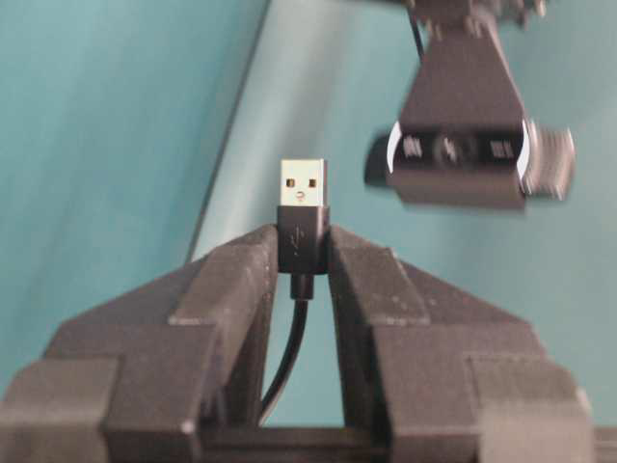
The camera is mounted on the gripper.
Question: What is the distance between the camera and the USB at column 304, row 188 in centimeters?
Answer: Looks like 16.0 cm.

Question: Can you measure the USB at column 304, row 188 to the spot at pixel column 336, row 64 in centimeters?
Answer: That's roughly 52.3 cm.

Question: Estimate how far from the lens the spot at pixel column 320, row 320 is. Use centimeters.
Answer: It's 61.1 cm away.

Question: depth check: the spot at pixel column 289, row 177 beyond the spot at pixel column 314, row 84? True or false?
Answer: False

